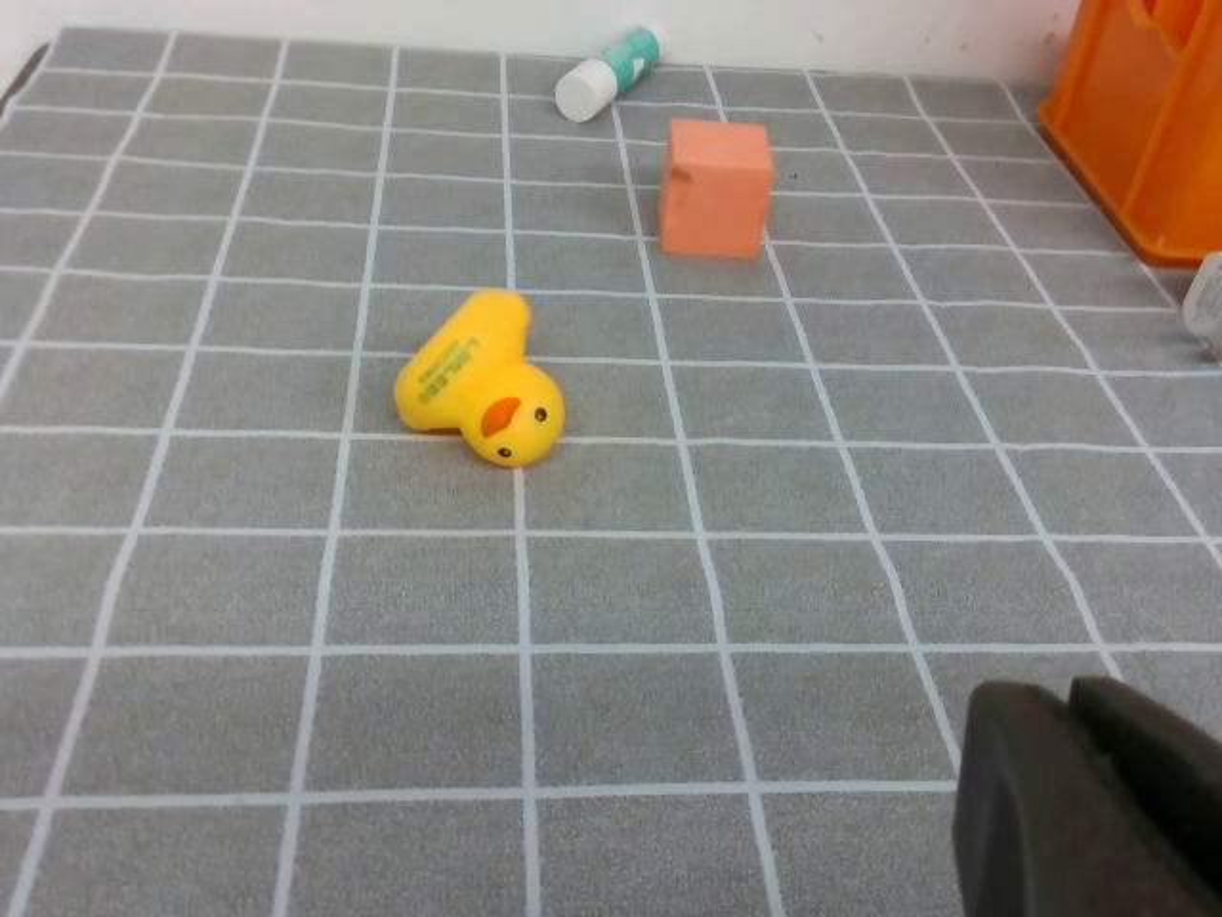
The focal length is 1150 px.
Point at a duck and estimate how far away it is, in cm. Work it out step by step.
Pixel: (468, 383)
Edge pixels: (436, 335), (553, 444)
Size in the image = √((553 − 436)² + (444 − 335)²) = 160 px
Real size ≈ 4.4 cm
Distance = focal length × real size ÷ size in the image = 1150 × 4.4 ÷ 160 = 31.6 cm
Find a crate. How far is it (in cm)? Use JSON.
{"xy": [1131, 113], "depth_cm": 46.5}
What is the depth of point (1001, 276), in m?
0.439
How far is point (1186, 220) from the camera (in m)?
0.440
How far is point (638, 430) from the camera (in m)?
0.349
